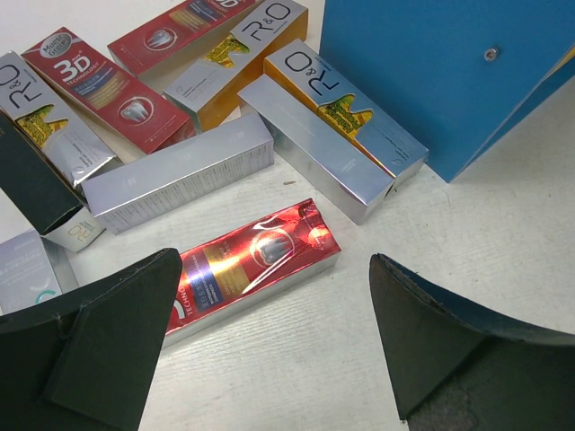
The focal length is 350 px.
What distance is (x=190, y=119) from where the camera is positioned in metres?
0.336

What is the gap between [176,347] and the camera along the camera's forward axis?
0.951 ft

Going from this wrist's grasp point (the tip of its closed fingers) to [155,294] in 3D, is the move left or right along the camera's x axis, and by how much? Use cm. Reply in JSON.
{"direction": "left", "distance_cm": 4.1}

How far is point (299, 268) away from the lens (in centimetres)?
27.7

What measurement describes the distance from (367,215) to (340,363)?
0.129 metres

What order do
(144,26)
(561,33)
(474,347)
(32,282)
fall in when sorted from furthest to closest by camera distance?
1. (144,26)
2. (32,282)
3. (561,33)
4. (474,347)

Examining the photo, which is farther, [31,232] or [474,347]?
[31,232]

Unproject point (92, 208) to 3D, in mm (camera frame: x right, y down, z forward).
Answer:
(-161, -9, 292)

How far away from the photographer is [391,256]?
323 mm

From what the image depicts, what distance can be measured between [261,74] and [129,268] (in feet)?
1.054

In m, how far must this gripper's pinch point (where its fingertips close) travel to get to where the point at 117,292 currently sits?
0.067

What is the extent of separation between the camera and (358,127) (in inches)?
13.03

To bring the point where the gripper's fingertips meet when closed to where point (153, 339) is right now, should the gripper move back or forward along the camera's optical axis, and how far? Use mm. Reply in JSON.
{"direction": "back", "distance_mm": 27}

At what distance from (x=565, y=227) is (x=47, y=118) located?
50.7cm

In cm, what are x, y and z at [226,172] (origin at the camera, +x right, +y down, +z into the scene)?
(-5.5, -4.4, 33.0)

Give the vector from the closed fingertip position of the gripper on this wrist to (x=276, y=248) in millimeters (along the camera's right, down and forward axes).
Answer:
(-3, 6, 133)

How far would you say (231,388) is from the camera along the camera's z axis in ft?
0.914

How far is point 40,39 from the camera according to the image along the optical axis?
1.392ft

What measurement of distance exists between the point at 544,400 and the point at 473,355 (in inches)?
0.58

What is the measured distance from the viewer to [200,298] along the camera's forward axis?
0.267m

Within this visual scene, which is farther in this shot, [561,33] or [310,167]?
[310,167]

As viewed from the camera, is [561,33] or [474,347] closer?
[474,347]

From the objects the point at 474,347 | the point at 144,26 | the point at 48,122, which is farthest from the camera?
the point at 144,26

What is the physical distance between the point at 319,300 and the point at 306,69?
22.8cm

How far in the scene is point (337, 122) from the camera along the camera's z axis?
33.4cm

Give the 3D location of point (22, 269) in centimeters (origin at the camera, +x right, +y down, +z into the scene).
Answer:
(-20.7, 4.0, 27.5)

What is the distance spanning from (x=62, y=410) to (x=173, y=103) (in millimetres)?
325
